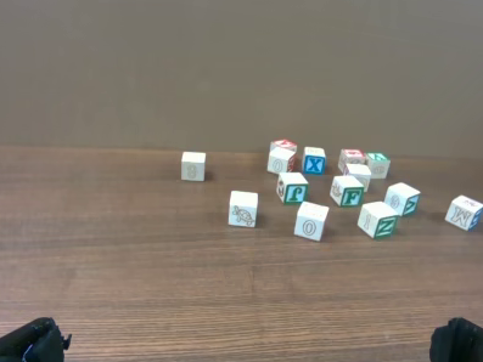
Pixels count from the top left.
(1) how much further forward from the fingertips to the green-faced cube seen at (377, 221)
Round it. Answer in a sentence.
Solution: Along the tool axis, the green-faced cube seen at (377, 221) sits beyond the tool tip by 0.32 metres.
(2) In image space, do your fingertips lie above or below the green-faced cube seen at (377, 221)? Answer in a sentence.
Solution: In the frame, the fingertips are below the green-faced cube seen at (377, 221).
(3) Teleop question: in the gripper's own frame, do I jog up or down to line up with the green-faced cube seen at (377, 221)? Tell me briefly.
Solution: You'd move down.
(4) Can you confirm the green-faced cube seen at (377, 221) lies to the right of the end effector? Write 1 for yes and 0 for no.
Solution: 1
